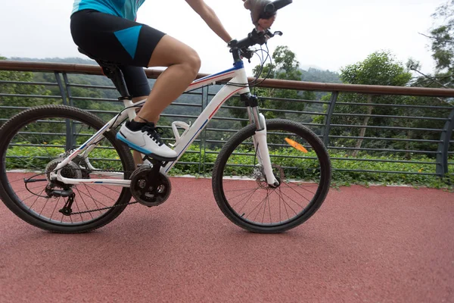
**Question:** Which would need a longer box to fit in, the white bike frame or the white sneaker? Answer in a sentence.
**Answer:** The bigger one is the white bike frame.

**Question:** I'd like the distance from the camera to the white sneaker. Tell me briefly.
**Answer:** 1.22 m from the camera.

